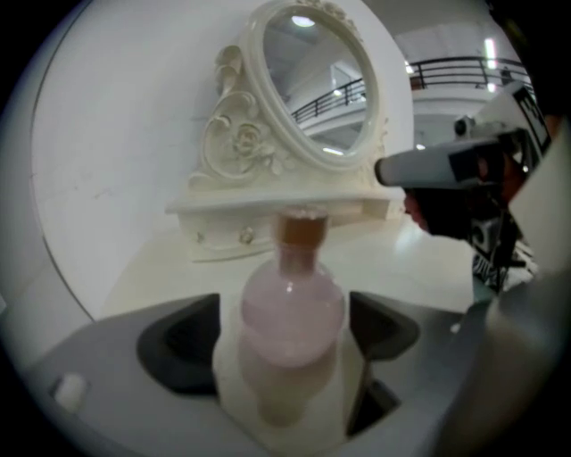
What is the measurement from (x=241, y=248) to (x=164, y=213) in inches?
9.00

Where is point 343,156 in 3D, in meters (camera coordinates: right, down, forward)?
(0.171, -0.215, 0.357)

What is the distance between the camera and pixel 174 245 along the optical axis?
208 mm

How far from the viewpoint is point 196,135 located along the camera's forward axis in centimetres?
22.4

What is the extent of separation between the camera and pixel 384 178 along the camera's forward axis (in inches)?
3.33

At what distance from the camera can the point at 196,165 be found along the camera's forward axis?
0.246m

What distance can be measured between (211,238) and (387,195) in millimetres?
445

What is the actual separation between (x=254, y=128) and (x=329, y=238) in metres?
0.270

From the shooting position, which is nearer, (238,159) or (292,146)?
(238,159)

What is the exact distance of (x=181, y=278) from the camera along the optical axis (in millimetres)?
142

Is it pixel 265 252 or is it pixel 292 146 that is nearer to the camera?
pixel 265 252

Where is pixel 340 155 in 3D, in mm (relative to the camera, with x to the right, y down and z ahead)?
(156, -212, 348)

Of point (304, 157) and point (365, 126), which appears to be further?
point (365, 126)

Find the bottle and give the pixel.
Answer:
(292,308)

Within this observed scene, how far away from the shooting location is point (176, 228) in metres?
0.269

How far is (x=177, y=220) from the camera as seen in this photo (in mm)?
266

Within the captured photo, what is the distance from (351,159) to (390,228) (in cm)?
24.4

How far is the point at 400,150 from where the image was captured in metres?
0.550
